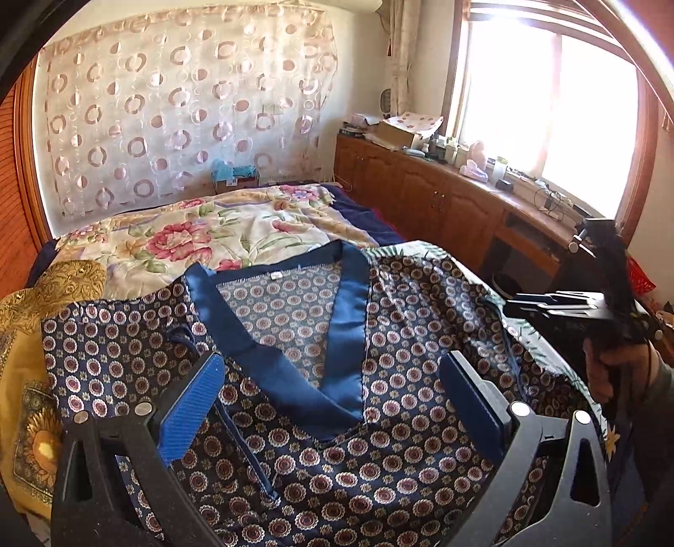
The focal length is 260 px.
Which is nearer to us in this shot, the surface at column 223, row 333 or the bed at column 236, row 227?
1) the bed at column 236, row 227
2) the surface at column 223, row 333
2) the surface at column 223, row 333
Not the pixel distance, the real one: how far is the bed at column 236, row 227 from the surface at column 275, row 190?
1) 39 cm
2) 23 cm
1) 39 cm
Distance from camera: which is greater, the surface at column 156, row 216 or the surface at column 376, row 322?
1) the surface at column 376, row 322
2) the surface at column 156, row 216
2) the surface at column 156, row 216
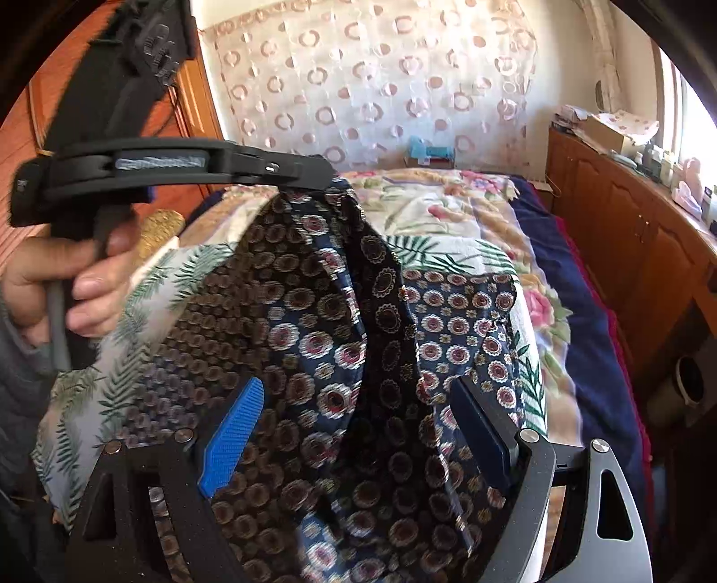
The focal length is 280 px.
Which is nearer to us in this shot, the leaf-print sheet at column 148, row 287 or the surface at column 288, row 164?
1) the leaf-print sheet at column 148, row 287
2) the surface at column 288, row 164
2) the surface at column 288, row 164
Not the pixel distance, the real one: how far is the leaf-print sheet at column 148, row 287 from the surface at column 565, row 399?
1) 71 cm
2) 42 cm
1) 71 cm
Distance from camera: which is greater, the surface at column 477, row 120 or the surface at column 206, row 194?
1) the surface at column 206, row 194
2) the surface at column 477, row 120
2) the surface at column 477, row 120
